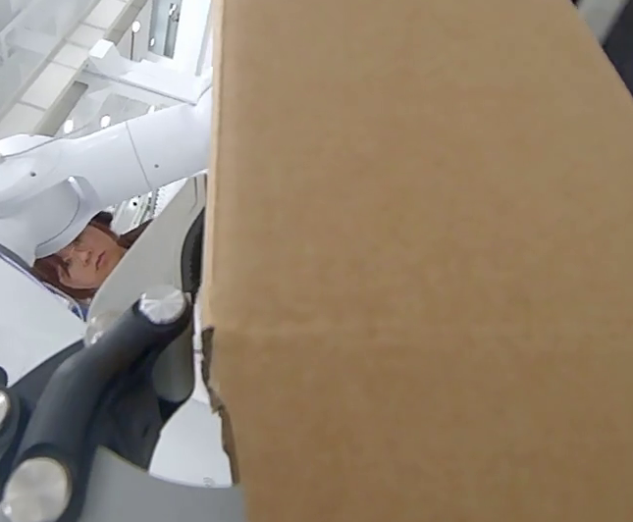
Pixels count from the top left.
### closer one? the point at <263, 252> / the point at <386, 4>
The point at <263, 252>

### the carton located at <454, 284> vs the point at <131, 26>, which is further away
The point at <131, 26>

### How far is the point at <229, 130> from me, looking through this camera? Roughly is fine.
3 in

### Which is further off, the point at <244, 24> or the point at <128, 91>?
The point at <128, 91>

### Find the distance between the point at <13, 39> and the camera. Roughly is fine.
187 in

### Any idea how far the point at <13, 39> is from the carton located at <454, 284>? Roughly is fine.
257 in

